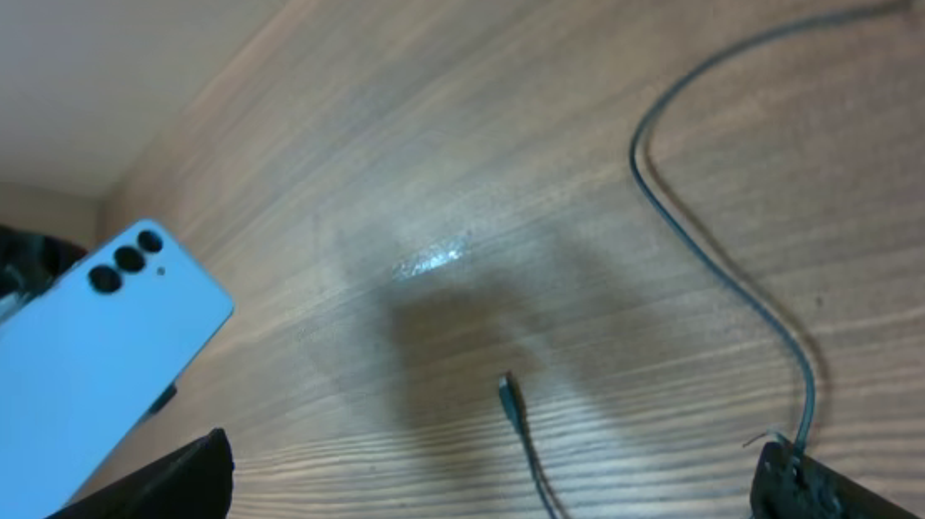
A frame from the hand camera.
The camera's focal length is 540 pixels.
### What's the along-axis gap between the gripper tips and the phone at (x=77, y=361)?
127 mm.

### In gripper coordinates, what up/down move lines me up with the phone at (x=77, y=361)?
Down by 66 mm.

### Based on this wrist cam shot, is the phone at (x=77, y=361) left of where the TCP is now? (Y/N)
Y.

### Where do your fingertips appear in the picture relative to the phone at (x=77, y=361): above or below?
Below.

